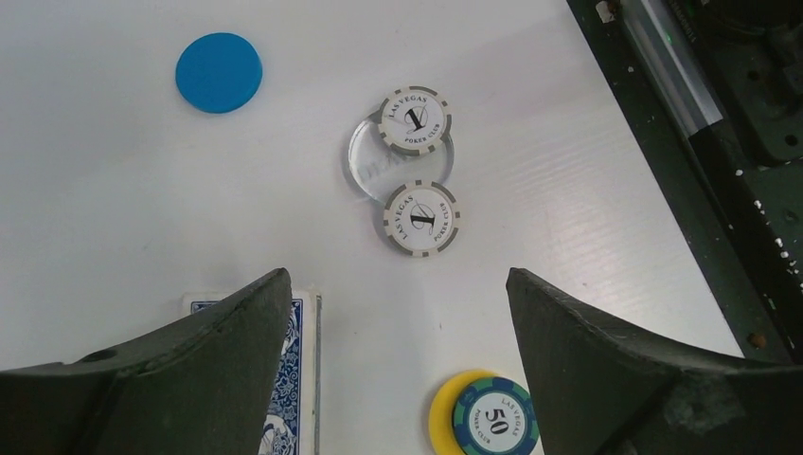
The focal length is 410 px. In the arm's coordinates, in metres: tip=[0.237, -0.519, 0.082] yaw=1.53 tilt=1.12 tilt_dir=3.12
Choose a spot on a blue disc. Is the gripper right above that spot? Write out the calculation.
Blue disc: pixel (219, 66)
Going straight down, the gripper lands at: (405, 293)
Gap right in the image ≈ -0.110 m
Gap up in the image ≈ 0.133 m
Image right, in the arm's axes = (cos(yaw), sin(yaw)) = (cos(1.53), sin(1.53)) = (0.041, 0.999)
Image up, in the arm's axes = (-sin(yaw), cos(yaw)) = (-0.999, 0.041)
Move = gap right × image right + gap up × image up = -0.110 × (0.041, 0.999) + 0.133 × (-0.999, 0.041) = (-0.137, -0.104) m
Target = tip + move = (0.237, -0.519) + (-0.137, -0.104) = (0.100, -0.623) m
Length of the move = √((-0.137)² + (-0.104)²) = 0.172 m
Lined up (within 0.02 m)? 0.172 ≥ 0.02, so no
